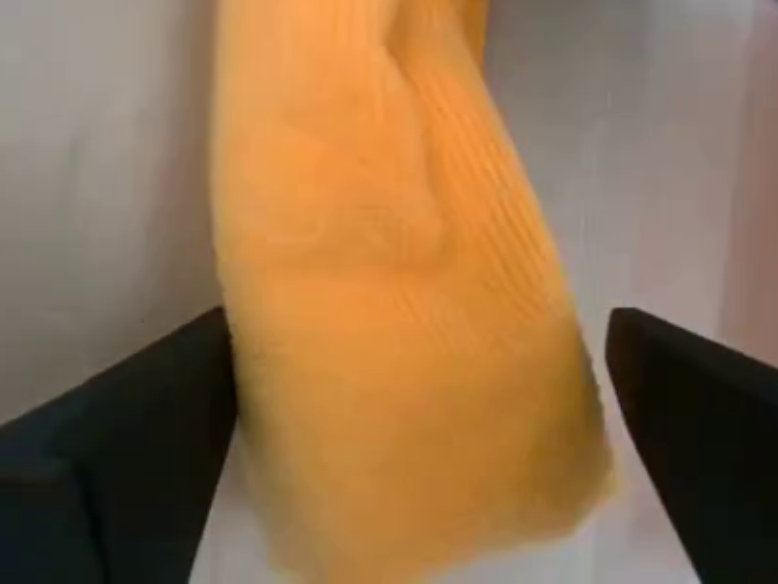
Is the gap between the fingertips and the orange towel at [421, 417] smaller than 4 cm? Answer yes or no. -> yes
